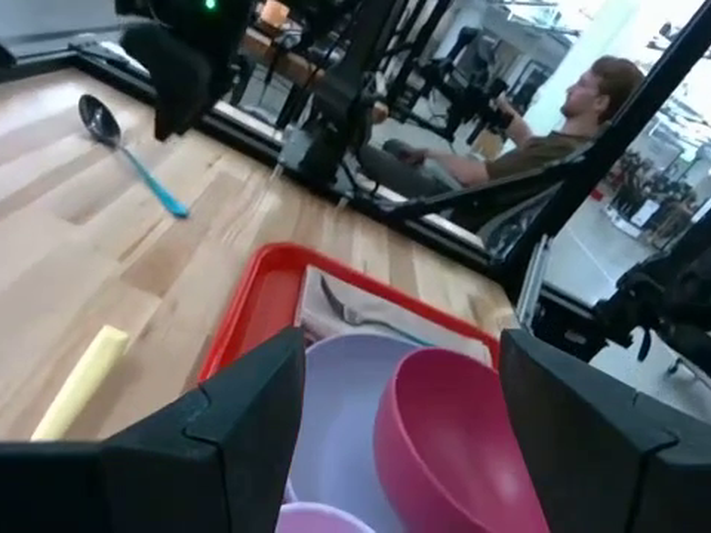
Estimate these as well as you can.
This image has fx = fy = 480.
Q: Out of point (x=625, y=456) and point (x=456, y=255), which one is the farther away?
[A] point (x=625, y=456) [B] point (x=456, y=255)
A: B
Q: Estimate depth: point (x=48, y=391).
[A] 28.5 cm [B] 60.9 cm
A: A
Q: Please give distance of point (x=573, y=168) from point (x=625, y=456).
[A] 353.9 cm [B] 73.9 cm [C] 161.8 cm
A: B
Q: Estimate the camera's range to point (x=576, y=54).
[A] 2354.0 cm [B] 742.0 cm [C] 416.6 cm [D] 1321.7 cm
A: C
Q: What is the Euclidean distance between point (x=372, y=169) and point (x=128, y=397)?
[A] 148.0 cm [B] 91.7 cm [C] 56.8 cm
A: C
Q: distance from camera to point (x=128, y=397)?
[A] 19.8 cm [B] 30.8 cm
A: B
